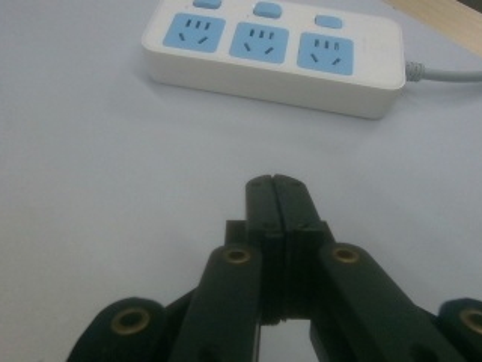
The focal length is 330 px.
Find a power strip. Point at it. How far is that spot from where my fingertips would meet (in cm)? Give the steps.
Where the fingertips would meet: pixel (269, 199), depth: about 11.2 cm
Power strip: pixel (295, 55), depth: about 20.5 cm
Ahead = object depth - fingertip depth = 20.5 - 11.2 = 9.3 cm
Right of the fingertips: about 2.4 cm
Down from the fingertips: about -8.5 cm
Distance = sqrt(ahead^2 + right^2 + down^2) = sqrt(9.3^2 + 2.4^2 + (-8.5)^2) = 12.8 cm
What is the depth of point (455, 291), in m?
0.171
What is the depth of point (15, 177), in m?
0.189
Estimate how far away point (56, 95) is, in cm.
21.9
